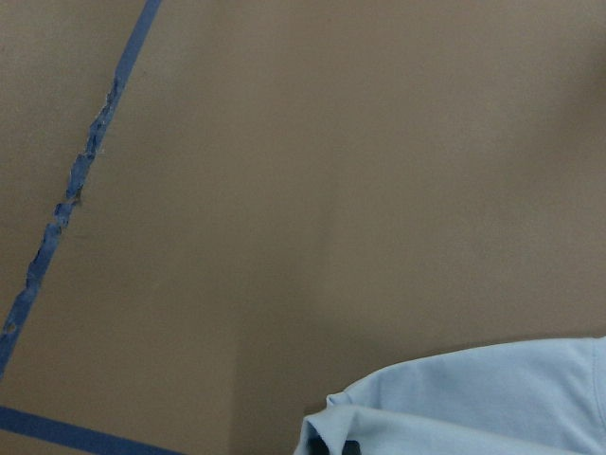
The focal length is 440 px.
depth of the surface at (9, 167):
0.261 metres
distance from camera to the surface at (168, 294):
0.244 metres
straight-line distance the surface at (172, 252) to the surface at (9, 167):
0.112 metres
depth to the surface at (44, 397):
0.224 metres
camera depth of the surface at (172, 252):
0.251 metres
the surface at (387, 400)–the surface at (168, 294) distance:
0.131 metres
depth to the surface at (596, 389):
0.239 metres
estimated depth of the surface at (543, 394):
0.236 metres
